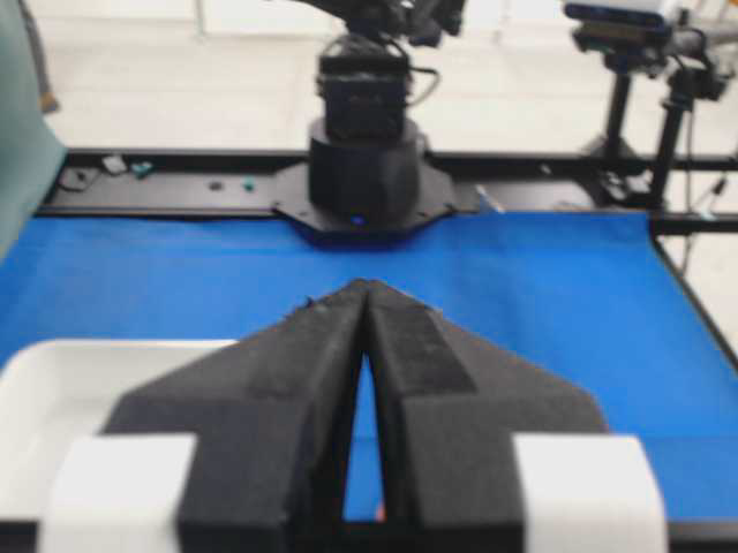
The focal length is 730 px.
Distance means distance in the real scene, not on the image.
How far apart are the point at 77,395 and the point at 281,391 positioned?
1.619 ft

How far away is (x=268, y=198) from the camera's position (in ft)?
2.751

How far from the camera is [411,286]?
27.36 inches

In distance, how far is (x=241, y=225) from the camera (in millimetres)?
786

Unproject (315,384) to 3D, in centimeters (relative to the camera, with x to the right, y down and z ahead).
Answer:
(-0.5, 1.4, 9.5)

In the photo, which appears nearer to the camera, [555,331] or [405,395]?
[405,395]

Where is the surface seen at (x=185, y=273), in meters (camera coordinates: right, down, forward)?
(-0.162, 0.002, 0.698)

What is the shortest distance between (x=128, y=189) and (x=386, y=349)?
79.7 cm

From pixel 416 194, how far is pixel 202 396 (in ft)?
2.366

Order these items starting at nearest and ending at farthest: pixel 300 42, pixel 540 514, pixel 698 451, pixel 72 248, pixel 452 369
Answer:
pixel 540 514 → pixel 452 369 → pixel 698 451 → pixel 72 248 → pixel 300 42

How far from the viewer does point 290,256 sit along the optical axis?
732 millimetres

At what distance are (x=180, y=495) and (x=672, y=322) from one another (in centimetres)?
66.0

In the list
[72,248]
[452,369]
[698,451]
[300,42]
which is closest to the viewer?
[452,369]

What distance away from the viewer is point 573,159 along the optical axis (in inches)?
36.52

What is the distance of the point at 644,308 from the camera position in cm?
67.5

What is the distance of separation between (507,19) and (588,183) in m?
3.668

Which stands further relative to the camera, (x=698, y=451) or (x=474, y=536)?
(x=698, y=451)

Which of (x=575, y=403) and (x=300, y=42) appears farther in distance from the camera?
(x=300, y=42)

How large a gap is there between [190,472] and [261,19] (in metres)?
4.464

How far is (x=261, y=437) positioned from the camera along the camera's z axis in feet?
0.260

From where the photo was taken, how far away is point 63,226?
2.557 feet

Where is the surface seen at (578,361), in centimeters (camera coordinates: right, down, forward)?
(18.4, 7.4, 60.5)

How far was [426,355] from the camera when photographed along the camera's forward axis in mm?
109
